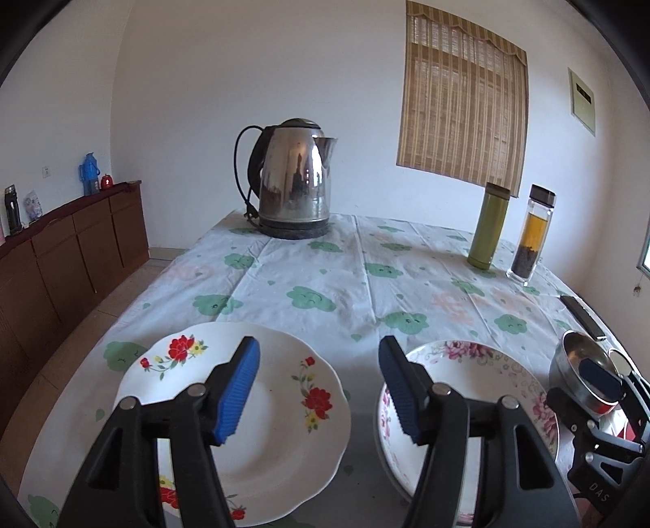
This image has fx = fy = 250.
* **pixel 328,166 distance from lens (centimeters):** 47.9
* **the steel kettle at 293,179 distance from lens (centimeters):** 46.3
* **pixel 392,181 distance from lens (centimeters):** 162.0
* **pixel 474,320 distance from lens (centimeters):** 29.3
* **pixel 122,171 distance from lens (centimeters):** 162.2
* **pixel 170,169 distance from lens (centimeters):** 162.8
